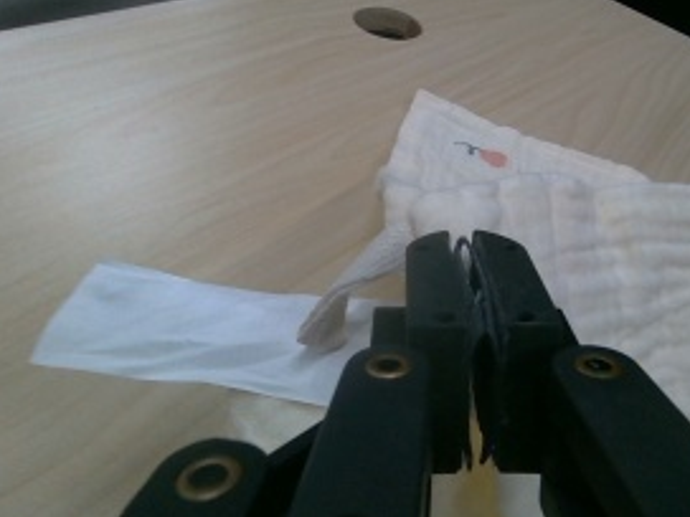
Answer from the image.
Of the spot at pixel x=369, y=353 and the white tag at x=186, y=335, the more distant from the viewpoint is the white tag at x=186, y=335.
Seen from the camera, the spot at pixel x=267, y=229 lies at a depth of 237mm.
Seen from the camera, the spot at pixel x=681, y=338 lies further off than the spot at pixel x=429, y=292 by about 110mm.
The spot at pixel x=620, y=102 is at a depth of 352mm.
The camera is separated from the spot at pixel x=52, y=41 by 314mm.
From where the picture was taken, the spot at pixel x=201, y=130 is about 277mm away.
